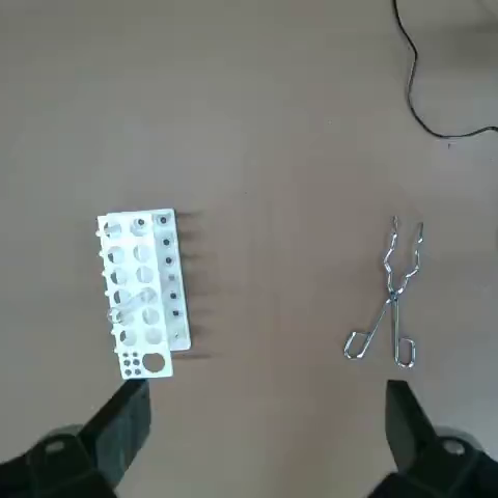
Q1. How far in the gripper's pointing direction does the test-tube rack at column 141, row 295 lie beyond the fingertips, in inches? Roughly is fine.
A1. About 14 inches, forward only.

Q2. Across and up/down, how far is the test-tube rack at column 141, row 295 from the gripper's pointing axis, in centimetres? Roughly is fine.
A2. Shift 19 centimetres left and 5 centimetres down.

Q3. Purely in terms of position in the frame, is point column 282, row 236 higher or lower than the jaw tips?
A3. Point column 282, row 236 is higher in the frame.

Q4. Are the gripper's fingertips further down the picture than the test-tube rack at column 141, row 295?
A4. Yes.

